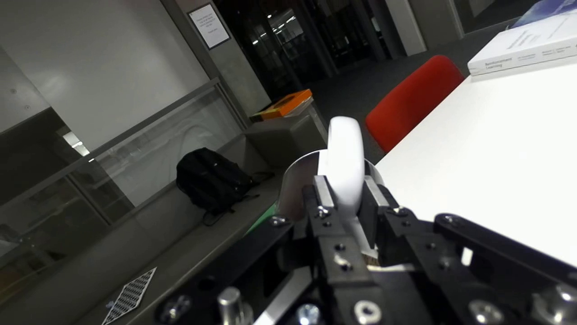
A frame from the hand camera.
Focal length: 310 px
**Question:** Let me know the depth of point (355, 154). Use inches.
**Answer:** Its depth is about 6.3 in.

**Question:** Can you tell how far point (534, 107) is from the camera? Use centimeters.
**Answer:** 56.0 cm from the camera.

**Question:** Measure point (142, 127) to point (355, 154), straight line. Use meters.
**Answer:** About 2.476 m, straight-line.

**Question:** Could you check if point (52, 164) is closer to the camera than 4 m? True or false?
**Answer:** True

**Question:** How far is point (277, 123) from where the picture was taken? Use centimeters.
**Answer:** Approximately 190.2 cm.

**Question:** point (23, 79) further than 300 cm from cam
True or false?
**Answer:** False

